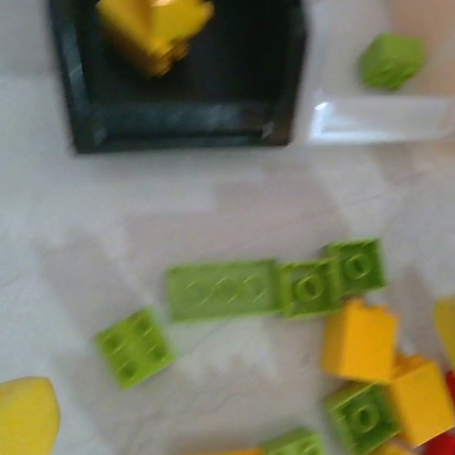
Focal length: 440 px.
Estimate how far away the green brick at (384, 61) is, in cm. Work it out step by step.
Real span ~ 4.2 cm
Endpoints: (360, 57), (420, 68)
Apparent span = sqrt((420 - 360)**2 + (68 - 57)**2) = 61 px
Distance from the camera = focal length * real span / apparent span = 440 * 4.2 / 61 = 30.3 cm
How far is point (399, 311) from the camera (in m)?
0.287
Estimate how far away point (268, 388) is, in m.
0.253
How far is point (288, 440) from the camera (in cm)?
23.9
